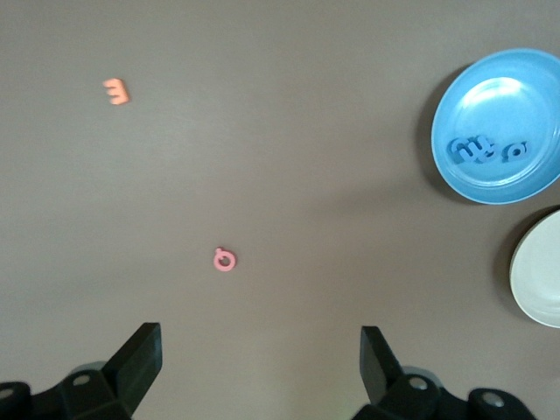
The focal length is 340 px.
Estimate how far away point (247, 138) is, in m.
0.48
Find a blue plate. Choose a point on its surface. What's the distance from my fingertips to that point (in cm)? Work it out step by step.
Where the fingertips would meet: pixel (261, 341), depth: about 16.4 cm
Blue plate: pixel (496, 120), depth: about 46.3 cm
Ahead = object depth - fingertip depth = 46.3 - 16.4 = 29.9 cm
Right of the fingertips: about 30.5 cm
Down from the fingertips: about -19.1 cm
Total distance = sqrt(ahead^2 + right^2 + down^2) = sqrt(29.9^2 + 30.5^2 + (-19.1)^2) = 46.8 cm
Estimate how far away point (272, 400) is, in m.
0.59
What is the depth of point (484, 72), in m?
0.44
